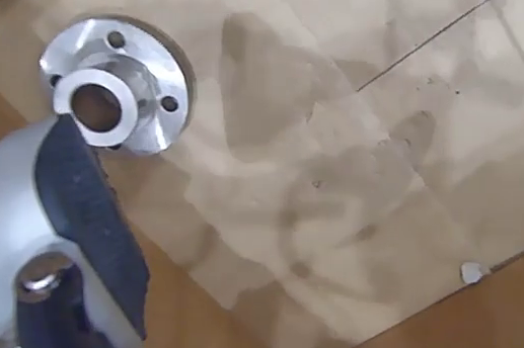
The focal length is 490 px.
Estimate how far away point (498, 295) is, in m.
0.218
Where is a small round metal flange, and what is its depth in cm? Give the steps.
Position in the image: (123, 80)
Opposite edges: (65, 29), (176, 136)
Size in the image = √((176 − 65)² + (136 − 29)²) = 154 px
Physical size ≈ 5.8 cm
Depth = focal length × physical size / size in the image = 490 × 5.8 / 154 = 18.5 cm
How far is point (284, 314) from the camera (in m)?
0.241
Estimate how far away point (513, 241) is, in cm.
22.4
